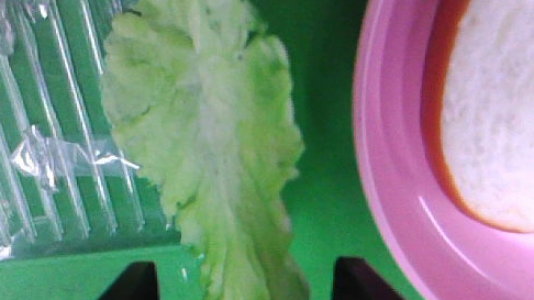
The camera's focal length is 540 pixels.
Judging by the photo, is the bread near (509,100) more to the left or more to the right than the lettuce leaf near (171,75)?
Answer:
Right
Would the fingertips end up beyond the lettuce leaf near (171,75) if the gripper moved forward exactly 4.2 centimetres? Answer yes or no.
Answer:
No
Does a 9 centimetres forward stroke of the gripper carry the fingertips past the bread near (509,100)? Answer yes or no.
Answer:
Yes
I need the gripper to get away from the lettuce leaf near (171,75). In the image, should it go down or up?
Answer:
Down
